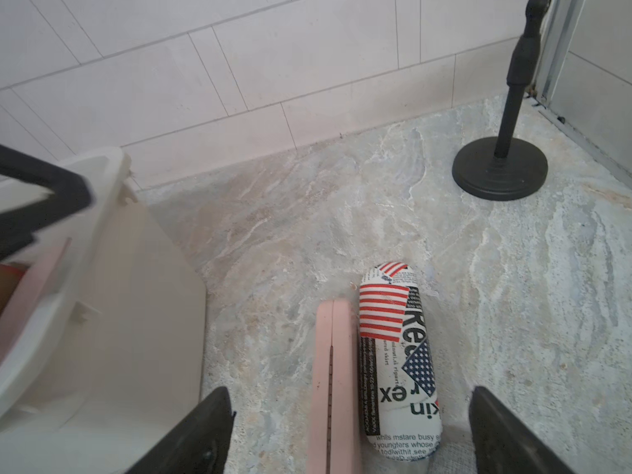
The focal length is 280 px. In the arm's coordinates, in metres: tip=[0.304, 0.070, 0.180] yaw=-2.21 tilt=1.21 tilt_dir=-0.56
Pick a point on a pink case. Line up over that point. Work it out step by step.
Pink case: pixel (332, 385)
Where the gripper would land: (393, 460)
Error right in the image ≈ -0.034 m
Error up in the image ≈ 0.036 m
Image right, in the arm's axes = (cos(yaw), sin(yaw)) = (cos(-2.21), sin(-2.21)) = (-0.597, -0.803)
Image up, in the arm's axes = (-sin(yaw), cos(yaw)) = (0.803, -0.597)
Move = error right × image right + error up × image up = -0.034 × (-0.597, -0.803) + 0.036 × (0.803, -0.597) = (0.049, 0.006) m
New position = tip + move = (0.304, 0.070) + (0.049, 0.006) = (0.353, 0.076) m
Distance to move = √(0.049² + 0.006²) = 0.049 m
Already lined up (within 0.02 m)? 0.049 ≥ 0.02, so no
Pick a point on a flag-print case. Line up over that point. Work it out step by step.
Flag-print case: pixel (395, 353)
Where the gripper would land: (393, 460)
Error right in the image ≈ 0.010 m
Error up in the image ≈ 0.065 m
Image right, in the arm's axes = (cos(yaw), sin(yaw)) = (cos(-2.21), sin(-2.21)) = (-0.597, -0.803)
Image up, in the arm's axes = (-sin(yaw), cos(yaw)) = (0.803, -0.597)
Move = error right × image right + error up × image up = 0.010 × (-0.597, -0.803) + 0.065 × (0.803, -0.597) = (0.046, -0.047) m
New position = tip + move = (0.304, 0.070) + (0.046, -0.047) = (0.350, 0.023) m
Distance to move = √(0.046² + (-0.047)²) = 0.066 m
Already lined up (within 0.02 m)? 0.066 ≥ 0.02, so no
